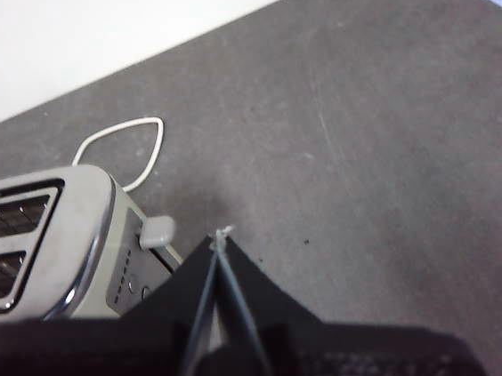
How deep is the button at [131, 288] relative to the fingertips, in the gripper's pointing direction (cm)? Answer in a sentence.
Along the tool axis, the button at [131, 288] sits beyond the tool tip by 13.6 centimeters.
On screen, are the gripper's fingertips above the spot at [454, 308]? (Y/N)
Y.
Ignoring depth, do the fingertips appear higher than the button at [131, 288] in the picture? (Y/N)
Y.
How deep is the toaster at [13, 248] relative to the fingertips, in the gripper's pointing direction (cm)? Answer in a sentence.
Along the tool axis, the toaster at [13, 248] sits beyond the tool tip by 13.9 centimeters.
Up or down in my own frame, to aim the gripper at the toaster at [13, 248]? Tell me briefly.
It's down.
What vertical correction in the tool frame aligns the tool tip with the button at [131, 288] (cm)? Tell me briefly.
Move 12.5 centimeters down.
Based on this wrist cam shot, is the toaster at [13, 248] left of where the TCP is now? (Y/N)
Y
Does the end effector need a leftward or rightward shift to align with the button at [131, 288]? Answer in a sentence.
With respect to the fingers, the button at [131, 288] is located on the left.
